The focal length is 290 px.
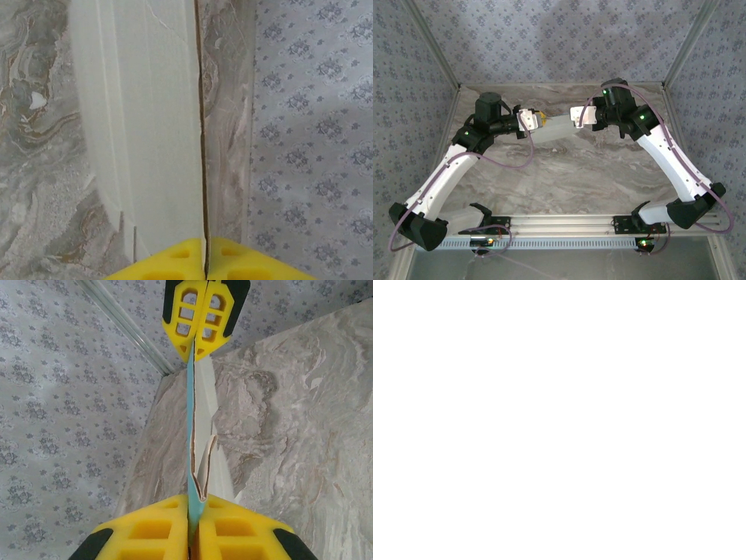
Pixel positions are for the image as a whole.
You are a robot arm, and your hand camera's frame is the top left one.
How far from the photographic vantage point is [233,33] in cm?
62.1

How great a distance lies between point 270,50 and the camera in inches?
25.97

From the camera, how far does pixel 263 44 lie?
0.67 meters

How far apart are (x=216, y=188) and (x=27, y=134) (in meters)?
0.34

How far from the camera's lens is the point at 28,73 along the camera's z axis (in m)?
0.36

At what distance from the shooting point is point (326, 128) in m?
0.54

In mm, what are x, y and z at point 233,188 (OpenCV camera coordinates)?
(97, 99, 597)

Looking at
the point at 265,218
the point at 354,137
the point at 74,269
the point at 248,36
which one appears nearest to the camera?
the point at 74,269

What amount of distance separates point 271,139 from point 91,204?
1.298ft

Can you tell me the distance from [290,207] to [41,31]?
1.688ft

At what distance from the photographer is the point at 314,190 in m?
0.54

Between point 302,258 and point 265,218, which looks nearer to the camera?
point 302,258

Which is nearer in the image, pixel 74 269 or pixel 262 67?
pixel 74 269

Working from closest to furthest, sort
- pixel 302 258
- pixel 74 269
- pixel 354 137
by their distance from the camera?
pixel 74 269
pixel 354 137
pixel 302 258

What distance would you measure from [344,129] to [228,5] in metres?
0.34

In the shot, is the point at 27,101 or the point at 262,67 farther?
the point at 262,67

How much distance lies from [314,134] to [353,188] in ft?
0.40

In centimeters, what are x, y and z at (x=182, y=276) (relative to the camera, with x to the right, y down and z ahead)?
(-0.1, 3.3, 7.1)

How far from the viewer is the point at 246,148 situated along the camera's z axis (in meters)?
0.63

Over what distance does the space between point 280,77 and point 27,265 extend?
558mm

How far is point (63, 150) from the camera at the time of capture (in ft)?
1.25

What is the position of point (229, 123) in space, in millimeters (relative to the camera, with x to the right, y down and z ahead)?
(89, -33, 599)

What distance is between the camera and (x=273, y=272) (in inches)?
2.66
